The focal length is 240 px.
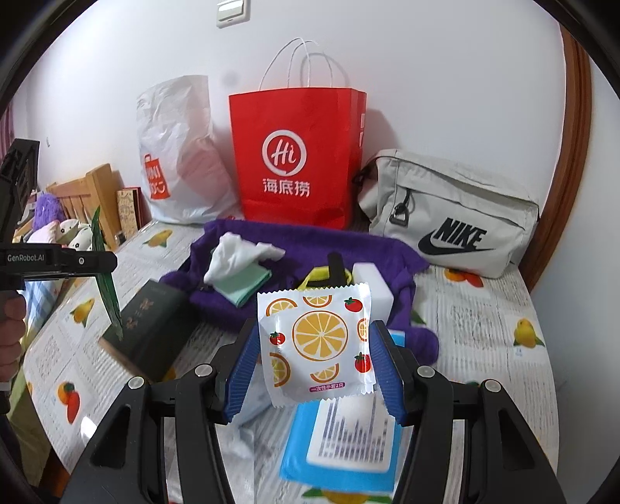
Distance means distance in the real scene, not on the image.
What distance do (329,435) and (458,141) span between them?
20.70 inches

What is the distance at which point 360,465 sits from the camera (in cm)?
12.7

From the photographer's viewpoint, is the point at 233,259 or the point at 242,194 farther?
the point at 242,194

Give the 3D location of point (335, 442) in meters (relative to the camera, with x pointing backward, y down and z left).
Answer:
(-0.143, 0.134, -0.015)

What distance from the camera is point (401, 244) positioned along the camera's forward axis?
374mm

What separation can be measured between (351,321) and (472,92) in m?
0.505

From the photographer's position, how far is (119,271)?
36.3 cm

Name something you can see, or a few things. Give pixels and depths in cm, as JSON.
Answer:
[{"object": "purple fleece", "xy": [310, 240], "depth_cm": 41.5}, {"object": "red paper bag", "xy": [294, 154], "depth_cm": 37.7}, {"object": "grey sling bag", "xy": [449, 216], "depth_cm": 33.7}, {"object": "folded mint cloth", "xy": [243, 287], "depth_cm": 32.1}, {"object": "white cloth", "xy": [236, 252], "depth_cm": 30.9}, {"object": "white block", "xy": [378, 287], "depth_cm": 26.6}]

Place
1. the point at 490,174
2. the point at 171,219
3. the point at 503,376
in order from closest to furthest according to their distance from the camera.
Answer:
the point at 503,376, the point at 490,174, the point at 171,219

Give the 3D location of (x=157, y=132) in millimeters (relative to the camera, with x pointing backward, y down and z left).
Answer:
(-333, -253, 304)

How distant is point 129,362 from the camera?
0.569 feet

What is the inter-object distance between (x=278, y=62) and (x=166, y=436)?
65.2 centimetres

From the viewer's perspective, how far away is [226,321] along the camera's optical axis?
0.874ft

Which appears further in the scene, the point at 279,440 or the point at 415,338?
the point at 415,338

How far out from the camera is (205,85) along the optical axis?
32.7 cm

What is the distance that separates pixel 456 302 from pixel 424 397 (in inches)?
12.86

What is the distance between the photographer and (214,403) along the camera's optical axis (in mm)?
60

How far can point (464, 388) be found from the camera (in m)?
0.065
